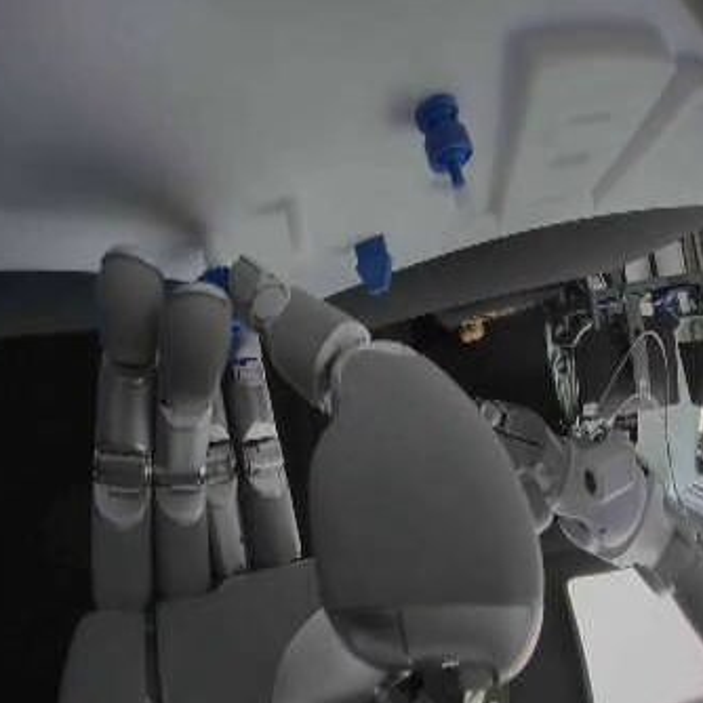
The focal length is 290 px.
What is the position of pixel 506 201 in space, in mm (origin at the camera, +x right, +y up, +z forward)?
(85, 66, 139)

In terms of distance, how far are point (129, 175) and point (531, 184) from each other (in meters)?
0.165

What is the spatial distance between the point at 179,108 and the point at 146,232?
54mm

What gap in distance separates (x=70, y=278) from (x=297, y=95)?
4.96 inches

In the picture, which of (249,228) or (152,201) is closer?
(152,201)

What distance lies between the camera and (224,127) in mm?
64

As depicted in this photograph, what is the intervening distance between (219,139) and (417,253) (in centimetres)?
16.6

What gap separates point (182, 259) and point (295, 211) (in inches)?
2.36

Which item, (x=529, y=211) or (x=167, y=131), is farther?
(x=529, y=211)

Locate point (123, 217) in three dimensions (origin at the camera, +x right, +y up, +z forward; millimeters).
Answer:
(-76, 41, 75)

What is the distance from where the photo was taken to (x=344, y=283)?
0.246 m

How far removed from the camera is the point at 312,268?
0.617ft

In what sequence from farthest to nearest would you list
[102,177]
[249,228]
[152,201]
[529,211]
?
[529,211] > [249,228] > [152,201] > [102,177]

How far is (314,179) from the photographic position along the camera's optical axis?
0.100 m

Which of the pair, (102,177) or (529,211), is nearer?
(102,177)

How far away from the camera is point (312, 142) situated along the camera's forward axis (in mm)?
81

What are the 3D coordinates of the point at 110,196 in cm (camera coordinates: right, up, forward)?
(-7.2, 4.2, 6.4)

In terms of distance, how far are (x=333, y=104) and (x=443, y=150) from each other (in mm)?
31

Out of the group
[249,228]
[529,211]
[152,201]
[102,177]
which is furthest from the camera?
[529,211]

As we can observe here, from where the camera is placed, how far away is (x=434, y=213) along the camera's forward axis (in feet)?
0.494

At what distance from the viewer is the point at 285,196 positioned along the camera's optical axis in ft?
0.343

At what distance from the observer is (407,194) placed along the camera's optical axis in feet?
0.412

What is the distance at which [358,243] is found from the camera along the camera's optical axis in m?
0.168
